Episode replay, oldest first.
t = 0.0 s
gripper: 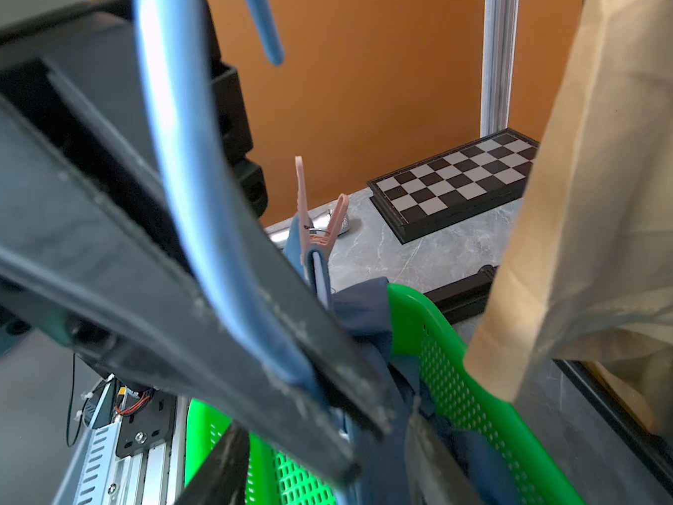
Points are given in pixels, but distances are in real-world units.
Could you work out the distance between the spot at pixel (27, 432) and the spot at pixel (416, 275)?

Around 60.5 centimetres.

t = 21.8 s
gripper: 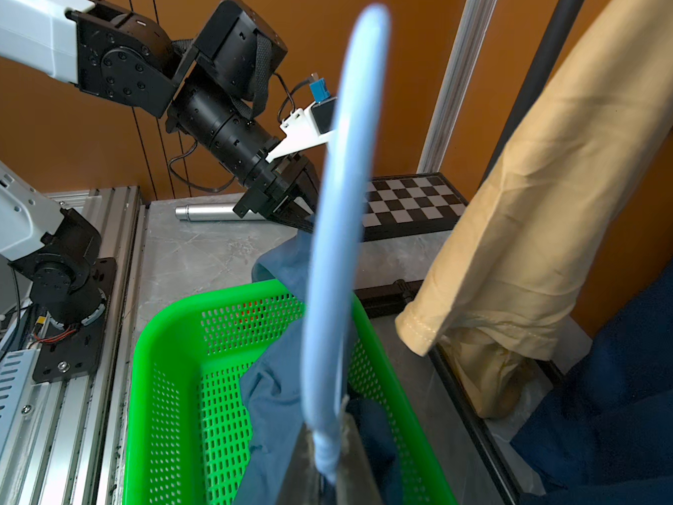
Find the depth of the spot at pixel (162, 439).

Around 33.8 centimetres.

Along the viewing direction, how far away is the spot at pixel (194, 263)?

Around 58.5 centimetres.

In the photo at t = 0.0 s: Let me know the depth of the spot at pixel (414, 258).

Around 54.5 centimetres.

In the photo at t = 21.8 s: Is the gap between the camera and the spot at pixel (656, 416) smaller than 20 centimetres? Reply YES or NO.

NO.

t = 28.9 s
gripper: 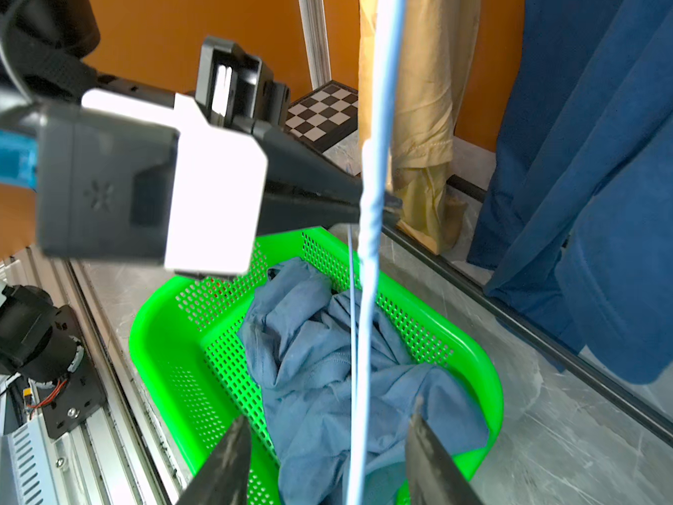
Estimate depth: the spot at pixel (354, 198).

Around 16.2 centimetres.

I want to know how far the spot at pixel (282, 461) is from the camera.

Around 35.7 centimetres.

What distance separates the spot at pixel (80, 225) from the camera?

Around 6.8 centimetres.

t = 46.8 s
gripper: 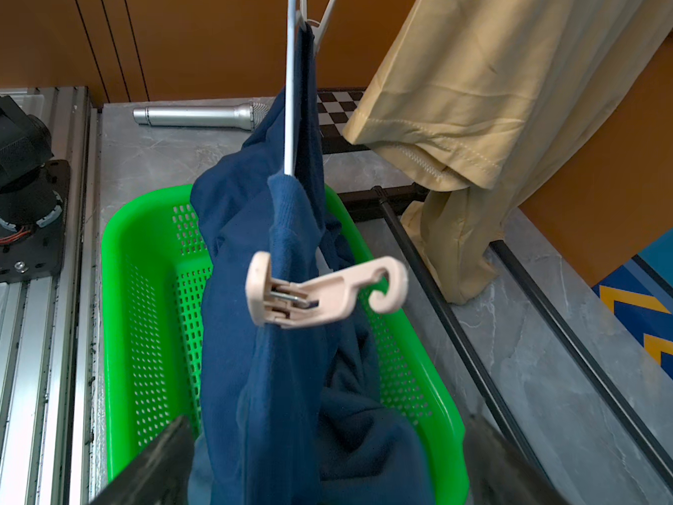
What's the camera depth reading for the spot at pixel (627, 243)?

Around 52.0 centimetres.

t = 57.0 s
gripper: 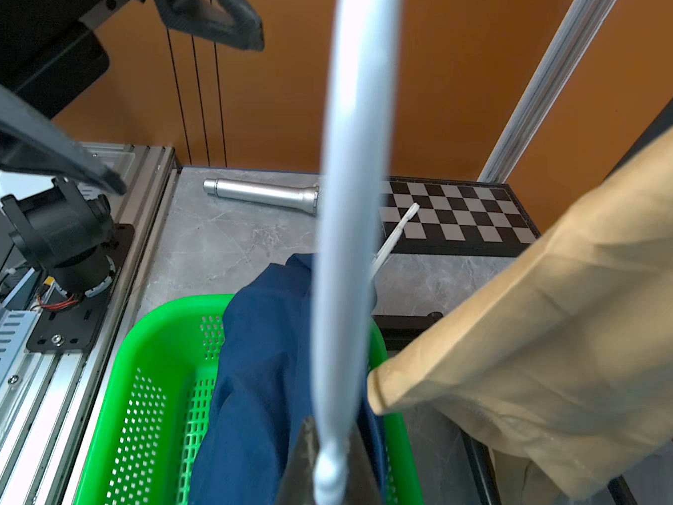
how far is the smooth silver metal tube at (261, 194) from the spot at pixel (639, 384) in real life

Around 55.1 centimetres.

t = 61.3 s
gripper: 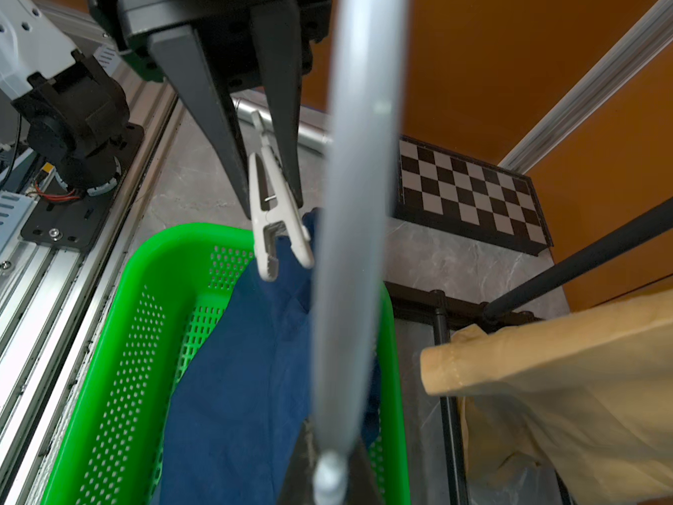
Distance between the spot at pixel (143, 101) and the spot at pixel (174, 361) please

Around 38.6 centimetres.

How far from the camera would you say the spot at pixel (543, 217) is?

Around 64.6 centimetres.

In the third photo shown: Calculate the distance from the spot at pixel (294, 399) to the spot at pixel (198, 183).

Around 35.8 centimetres.

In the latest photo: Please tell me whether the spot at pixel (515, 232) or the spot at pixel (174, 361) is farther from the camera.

The spot at pixel (515, 232).

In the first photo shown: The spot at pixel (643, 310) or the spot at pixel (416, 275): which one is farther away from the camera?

The spot at pixel (416, 275).

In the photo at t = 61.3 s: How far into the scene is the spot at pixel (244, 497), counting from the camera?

Around 24.1 centimetres.

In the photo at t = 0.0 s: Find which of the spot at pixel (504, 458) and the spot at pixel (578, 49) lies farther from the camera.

The spot at pixel (504, 458).

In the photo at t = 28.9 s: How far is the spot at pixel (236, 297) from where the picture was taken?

Around 50.2 centimetres.

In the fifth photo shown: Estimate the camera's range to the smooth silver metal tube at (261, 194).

Around 59.5 centimetres.

